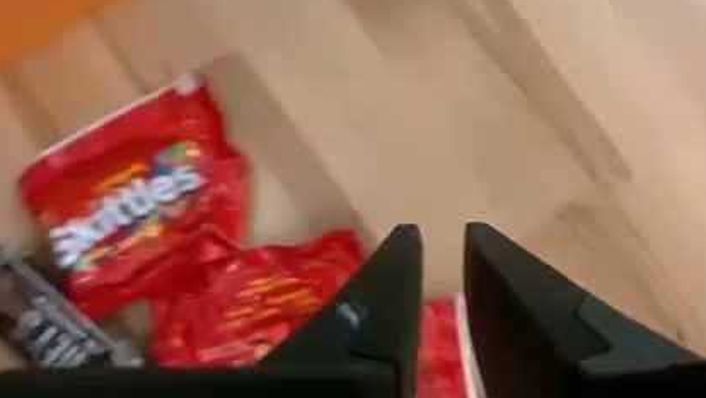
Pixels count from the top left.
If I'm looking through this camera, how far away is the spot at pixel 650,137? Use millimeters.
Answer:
about 214 mm
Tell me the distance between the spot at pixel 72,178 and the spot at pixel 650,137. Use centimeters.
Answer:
about 22.2 cm
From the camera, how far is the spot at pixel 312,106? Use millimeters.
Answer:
about 221 mm
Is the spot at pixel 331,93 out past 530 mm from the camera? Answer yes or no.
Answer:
no
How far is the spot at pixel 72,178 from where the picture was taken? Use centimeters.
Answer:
about 20.8 cm
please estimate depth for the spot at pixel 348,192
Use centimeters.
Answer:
about 21.9 cm
